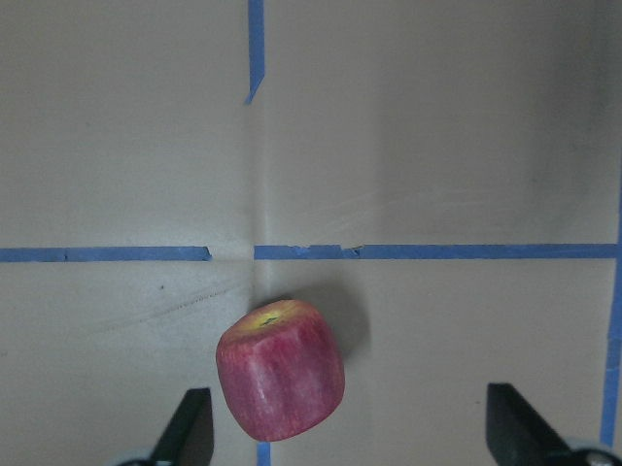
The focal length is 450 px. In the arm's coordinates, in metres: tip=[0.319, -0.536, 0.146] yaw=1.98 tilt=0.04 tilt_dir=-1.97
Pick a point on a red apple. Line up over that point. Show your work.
Red apple: at (279, 364)
Spot straight below the gripper: (337, 299)
Gap right in the image ≈ -0.035 m
Gap up in the image ≈ -0.024 m
Image right, in the arm's axes = (cos(yaw), sin(yaw)) = (cos(1.98), sin(1.98)) = (-0.398, 0.917)
Image up, in the arm's axes = (-sin(yaw), cos(yaw)) = (-0.917, -0.398)
Move = gap right × image right + gap up × image up = -0.035 × (-0.398, 0.917) + (-0.024) × (-0.917, -0.398) = (0.036, -0.023) m
New position = tip + move = (0.319, -0.536) + (0.036, -0.023) = (0.355, -0.559) m
Distance to move = √(0.036² + (-0.023)²) = 0.043 m
Already lined up (within 0.02 m)? 0.043 ≥ 0.02, so no
